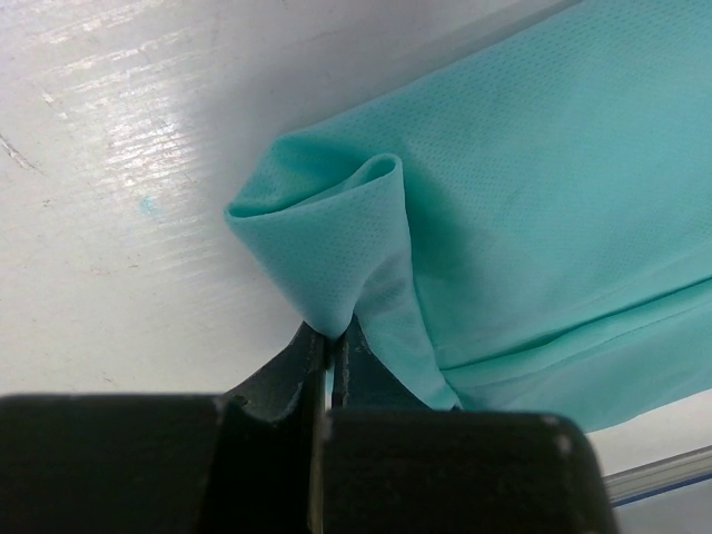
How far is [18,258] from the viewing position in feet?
0.39

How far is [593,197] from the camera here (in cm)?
14.0

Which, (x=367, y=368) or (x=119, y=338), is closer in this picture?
(x=367, y=368)

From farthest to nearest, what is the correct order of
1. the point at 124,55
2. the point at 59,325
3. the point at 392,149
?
the point at 59,325
the point at 392,149
the point at 124,55

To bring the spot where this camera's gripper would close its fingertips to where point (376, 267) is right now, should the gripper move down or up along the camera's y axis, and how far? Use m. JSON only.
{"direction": "up", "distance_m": 0.018}

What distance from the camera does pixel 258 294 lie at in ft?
0.48

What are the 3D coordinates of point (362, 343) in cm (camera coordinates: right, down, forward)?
(0.2, 1.9, 11.2)

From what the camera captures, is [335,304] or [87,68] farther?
[335,304]

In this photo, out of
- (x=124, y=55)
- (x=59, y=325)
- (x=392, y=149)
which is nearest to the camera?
(x=124, y=55)

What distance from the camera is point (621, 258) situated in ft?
0.52

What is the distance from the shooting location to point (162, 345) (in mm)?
154

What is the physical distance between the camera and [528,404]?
0.22 m

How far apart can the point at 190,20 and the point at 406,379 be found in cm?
13.9

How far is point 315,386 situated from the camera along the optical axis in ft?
0.27

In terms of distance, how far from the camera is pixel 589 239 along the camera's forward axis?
151 millimetres

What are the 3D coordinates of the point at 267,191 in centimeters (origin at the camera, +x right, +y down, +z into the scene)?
(-2.3, -2.1, 11.5)

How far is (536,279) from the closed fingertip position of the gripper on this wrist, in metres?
0.07

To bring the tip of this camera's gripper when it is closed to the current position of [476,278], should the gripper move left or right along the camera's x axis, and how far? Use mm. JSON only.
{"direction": "right", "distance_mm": 48}

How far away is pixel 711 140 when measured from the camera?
5.24 inches

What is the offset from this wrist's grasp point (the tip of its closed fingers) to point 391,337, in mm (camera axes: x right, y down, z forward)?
(19, 7, 8)

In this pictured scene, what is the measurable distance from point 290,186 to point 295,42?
1.36 inches

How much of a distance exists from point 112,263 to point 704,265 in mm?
217

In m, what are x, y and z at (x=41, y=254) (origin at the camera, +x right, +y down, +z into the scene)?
(-0.087, -0.004, 0.120)

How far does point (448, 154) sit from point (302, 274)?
51 millimetres

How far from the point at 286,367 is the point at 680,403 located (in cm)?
29.8

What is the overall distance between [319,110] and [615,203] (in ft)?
0.34

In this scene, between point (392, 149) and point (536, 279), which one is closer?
point (392, 149)
